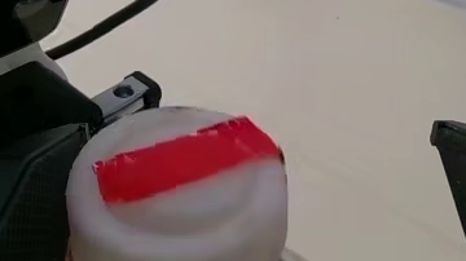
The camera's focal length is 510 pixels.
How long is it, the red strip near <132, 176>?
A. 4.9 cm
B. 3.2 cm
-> B. 3.2 cm
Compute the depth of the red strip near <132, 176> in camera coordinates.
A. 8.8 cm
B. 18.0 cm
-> A. 8.8 cm
